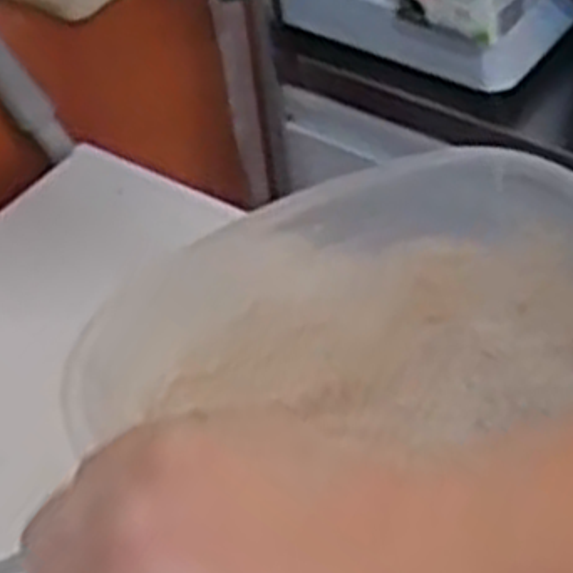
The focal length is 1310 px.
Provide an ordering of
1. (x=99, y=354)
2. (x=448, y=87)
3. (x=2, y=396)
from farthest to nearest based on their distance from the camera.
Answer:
(x=448, y=87), (x=2, y=396), (x=99, y=354)

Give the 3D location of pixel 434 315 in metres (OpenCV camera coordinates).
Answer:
(0.076, 0.015, 0.665)

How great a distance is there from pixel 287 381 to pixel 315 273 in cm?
5.5

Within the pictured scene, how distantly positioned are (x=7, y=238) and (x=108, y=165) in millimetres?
80

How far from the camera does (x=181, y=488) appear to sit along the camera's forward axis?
0.28 metres

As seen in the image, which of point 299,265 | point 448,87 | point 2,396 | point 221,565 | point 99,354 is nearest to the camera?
point 221,565

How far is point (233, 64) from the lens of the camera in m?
1.01

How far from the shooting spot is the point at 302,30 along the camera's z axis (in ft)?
3.21

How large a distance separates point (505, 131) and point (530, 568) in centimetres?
66.6

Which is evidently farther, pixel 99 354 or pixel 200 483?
pixel 99 354

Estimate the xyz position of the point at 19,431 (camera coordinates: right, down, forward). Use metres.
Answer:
(-0.141, 0.077, 0.714)

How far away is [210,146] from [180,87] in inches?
2.46

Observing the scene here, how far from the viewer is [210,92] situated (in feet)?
3.38

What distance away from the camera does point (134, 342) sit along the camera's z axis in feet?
1.90

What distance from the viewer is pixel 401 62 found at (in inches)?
36.75

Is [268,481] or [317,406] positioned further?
[317,406]

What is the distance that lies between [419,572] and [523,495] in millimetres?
30

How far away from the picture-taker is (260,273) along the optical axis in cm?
63.0

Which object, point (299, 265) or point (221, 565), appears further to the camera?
point (299, 265)

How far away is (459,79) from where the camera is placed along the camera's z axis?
0.91m

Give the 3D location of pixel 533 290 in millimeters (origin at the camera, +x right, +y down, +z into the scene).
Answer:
(123, 2, 648)

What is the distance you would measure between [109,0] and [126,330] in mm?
399

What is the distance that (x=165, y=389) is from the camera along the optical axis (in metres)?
0.59
